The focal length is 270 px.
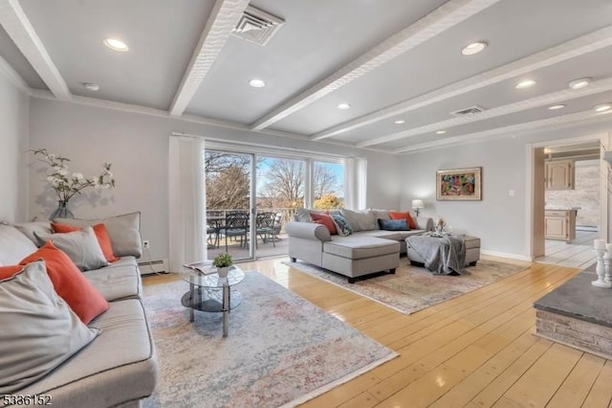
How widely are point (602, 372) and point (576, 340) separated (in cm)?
29

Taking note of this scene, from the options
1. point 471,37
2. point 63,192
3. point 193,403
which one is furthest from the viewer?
point 63,192

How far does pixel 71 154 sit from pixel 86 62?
4.58ft

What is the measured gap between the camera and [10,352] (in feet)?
2.93

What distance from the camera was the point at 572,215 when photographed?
677 centimetres

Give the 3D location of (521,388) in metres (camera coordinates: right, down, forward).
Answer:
(1.25, 1.07, 1.57)

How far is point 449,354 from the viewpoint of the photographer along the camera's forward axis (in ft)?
6.25

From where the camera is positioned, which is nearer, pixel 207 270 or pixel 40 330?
pixel 40 330

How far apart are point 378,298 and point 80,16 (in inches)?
136

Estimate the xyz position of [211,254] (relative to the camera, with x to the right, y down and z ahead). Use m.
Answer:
(-1.69, 0.90, 4.87)

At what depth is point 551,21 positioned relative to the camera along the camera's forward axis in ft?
6.18

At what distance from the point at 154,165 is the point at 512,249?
615 cm

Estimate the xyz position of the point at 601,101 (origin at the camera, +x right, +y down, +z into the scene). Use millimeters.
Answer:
(3709, -1288, 3396)

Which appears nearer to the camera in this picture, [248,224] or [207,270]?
[207,270]

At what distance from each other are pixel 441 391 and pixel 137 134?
4317mm

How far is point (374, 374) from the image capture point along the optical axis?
5.56ft

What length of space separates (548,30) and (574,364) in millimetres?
2333

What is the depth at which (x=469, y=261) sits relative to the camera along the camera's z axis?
4289mm

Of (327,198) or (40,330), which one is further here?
(327,198)

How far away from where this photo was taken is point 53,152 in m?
3.27

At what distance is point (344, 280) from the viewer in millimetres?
3580

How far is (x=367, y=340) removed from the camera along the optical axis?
2.07 metres

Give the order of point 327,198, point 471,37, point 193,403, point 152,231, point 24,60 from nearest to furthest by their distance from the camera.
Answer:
point 193,403, point 471,37, point 24,60, point 152,231, point 327,198
